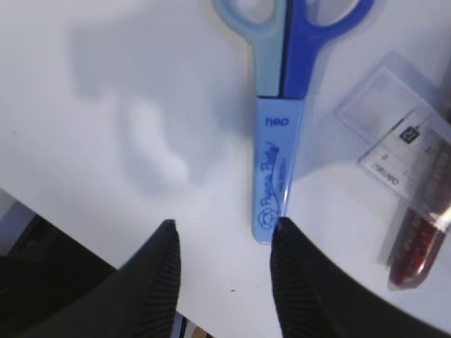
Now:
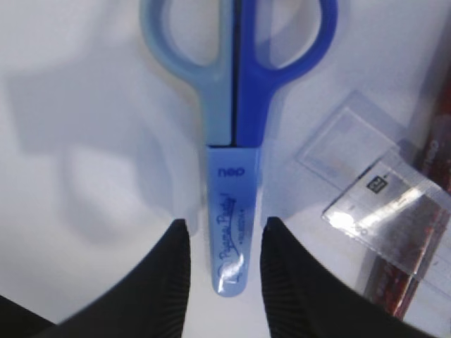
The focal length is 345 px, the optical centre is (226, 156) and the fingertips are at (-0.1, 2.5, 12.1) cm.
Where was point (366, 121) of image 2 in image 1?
[400, 80]
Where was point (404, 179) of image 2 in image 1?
[435, 130]
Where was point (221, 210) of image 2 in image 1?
[265, 158]
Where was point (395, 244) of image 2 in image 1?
[424, 196]
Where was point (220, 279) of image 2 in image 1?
[259, 226]
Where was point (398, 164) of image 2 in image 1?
[430, 115]
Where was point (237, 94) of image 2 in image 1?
[287, 49]
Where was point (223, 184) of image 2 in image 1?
[269, 132]
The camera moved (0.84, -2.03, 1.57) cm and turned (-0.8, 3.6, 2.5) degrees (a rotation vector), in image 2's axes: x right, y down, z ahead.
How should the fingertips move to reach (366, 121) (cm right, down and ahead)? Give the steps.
In image 1: (400, 80)
Lens distortion: small
Corrected for the turn = (400, 80) rotated by (0.8, -3.6, -2.5) degrees = (371, 70)
Shift in y = 70 - 121 = -51 px
Pixels from centre = 70 - 156 = -86 px
Depth = (focal length × move down - pixels from centre × move ahead) / shift = (345 × (-2.03) - (-86) × 1.57) / (-51) = (-700.35 - (-135.02)) / (-51) = -565.33 / (-51) = 11.1 cm
Right of the camera = (x - centre x) × depth / focal length = (366 - 226) × 11.1 / 345 = 4.5 cm
Down from the camera = (y - centre y) × depth / focal length = (121 - 156) × 11.1 / 345 = -1.1 cm
From the fingertips = (right, down, depth) - fingertips = (4.5, -1.1, 11.1) - (-0.1, 2.5, 12.1) = (4.6, -3.6, -1.0) cm
Between the fingers? no
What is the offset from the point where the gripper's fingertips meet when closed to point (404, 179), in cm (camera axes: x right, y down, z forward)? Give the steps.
In image 1: (435, 130)
Lens distortion: small
Corrected for the turn = (435, 130) rotated by (0.8, -3.6, -2.5) degrees = (405, 118)
Shift in y = 118 - 179 = -61 px
Pixels from centre = 118 - 156 = -38 px
Depth = (focal length × move down - pixels from centre × move ahead) / shift = (345 × (-2.03) - (-38) × 1.57) / (-61) = (-700.35 - (-59.66)) / (-61) = -640.69 / (-61) = 10.5 cm
Right of the camera = (x - centre x) × depth / focal length = (404 - 226) × 10.5 / 345 = 5.4 cm
Down from the camera = (y - centre y) × depth / focal length = (179 - 156) × 10.5 / 345 = 0.7 cm
From the fingertips = (right, down, depth) - fingertips = (5.4, 0.7, 10.5) - (-0.1, 2.5, 12.1) = (5.5, -1.8, -1.6) cm
Between the fingers? no
